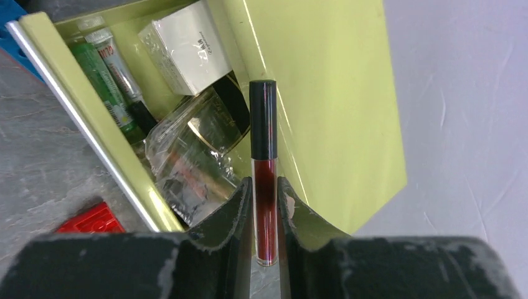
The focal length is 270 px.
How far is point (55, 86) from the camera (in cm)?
15.2
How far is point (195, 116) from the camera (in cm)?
23.4
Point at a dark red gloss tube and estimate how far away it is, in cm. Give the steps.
Location: (263, 87)
Endpoints: (252, 173), (276, 173)
Apparent span = 276 - 252 = 24 px
Actual span ≈ 1.2 cm
Depth = focal length × actual span / apparent span = 270 × 1.2 / 24 = 13.5 cm
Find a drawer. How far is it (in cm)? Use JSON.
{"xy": [312, 43], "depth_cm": 20.0}
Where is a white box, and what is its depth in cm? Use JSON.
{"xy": [180, 38], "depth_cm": 19.6}
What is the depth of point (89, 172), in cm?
27.5
